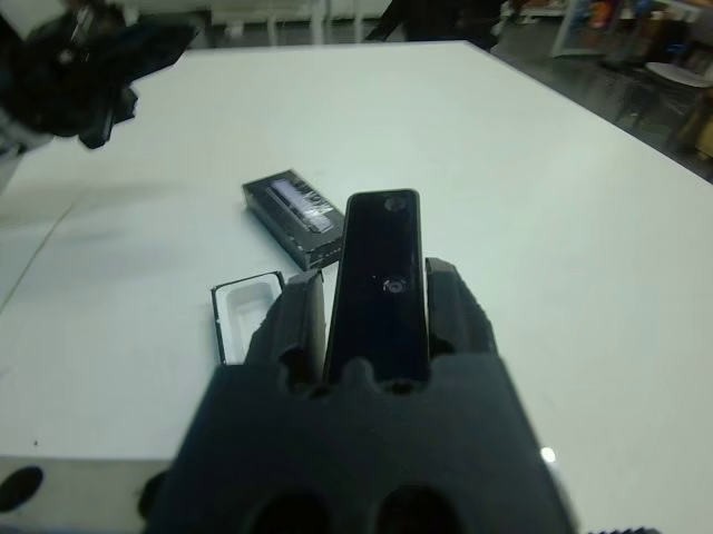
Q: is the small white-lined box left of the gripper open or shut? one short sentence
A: It's open.
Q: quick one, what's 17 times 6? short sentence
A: 17 times 6 is 102.
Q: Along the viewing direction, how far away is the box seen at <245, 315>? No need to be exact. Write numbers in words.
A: twenty-four centimetres
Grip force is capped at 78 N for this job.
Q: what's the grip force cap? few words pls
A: 78 N
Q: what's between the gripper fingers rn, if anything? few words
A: a glossy black rectangular object
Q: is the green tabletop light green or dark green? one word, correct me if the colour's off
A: White
